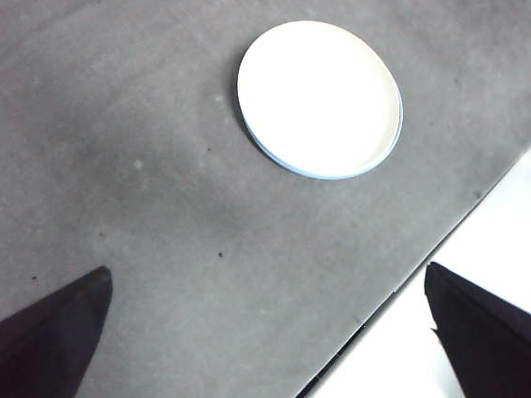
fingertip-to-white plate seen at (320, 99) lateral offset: right by 6.2 centimetres
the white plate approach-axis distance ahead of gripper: 42.1 centimetres
